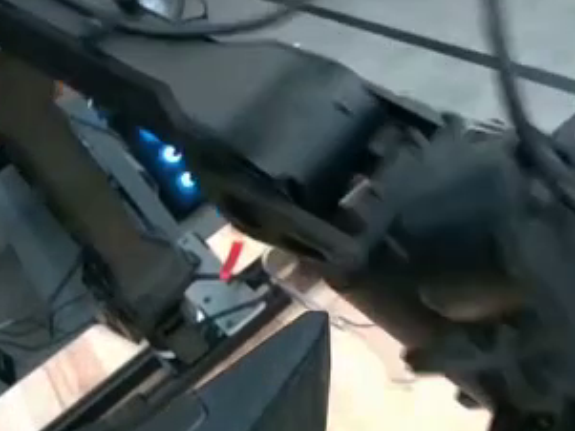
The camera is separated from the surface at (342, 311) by 64.4 cm.
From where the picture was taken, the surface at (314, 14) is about 348.7 cm away.
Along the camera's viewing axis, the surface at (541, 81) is 225.1 cm out.
